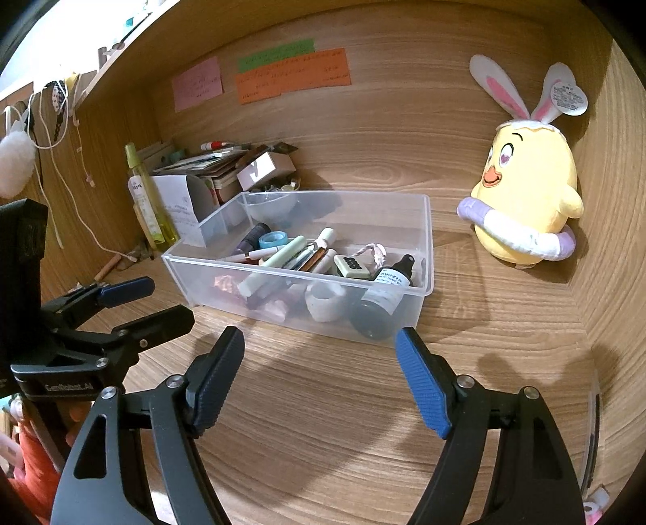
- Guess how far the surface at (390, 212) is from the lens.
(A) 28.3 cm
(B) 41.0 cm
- A
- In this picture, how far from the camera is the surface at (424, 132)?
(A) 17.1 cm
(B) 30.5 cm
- B
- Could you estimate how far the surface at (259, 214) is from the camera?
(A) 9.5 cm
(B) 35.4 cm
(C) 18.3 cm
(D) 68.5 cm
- B
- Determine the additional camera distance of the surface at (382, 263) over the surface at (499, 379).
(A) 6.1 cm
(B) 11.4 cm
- B
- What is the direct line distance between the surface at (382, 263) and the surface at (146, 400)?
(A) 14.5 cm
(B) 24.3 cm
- B
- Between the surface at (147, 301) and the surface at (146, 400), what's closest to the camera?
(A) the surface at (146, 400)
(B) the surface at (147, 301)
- A
